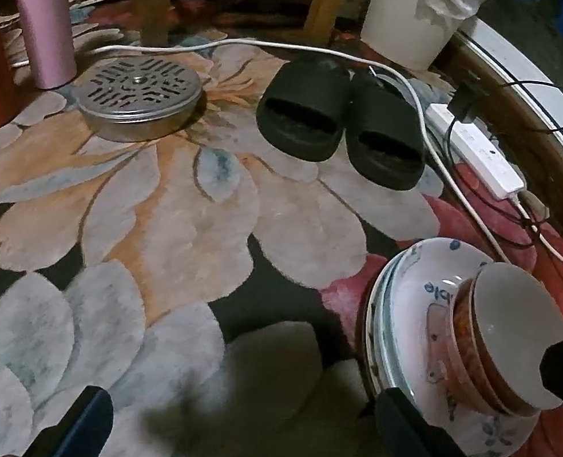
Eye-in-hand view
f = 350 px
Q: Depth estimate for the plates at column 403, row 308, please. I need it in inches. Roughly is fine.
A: Looks like 10 in.
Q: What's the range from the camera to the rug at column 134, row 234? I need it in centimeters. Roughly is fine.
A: That's 27 cm.
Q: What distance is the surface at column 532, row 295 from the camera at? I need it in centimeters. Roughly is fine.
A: It's 20 cm away.
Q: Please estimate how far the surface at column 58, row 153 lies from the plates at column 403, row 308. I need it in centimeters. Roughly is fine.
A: Around 36 cm, point to point.
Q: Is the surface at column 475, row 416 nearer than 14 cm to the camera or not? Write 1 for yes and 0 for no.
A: 0
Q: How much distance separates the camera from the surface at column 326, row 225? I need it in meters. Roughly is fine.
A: The depth is 0.33 m.
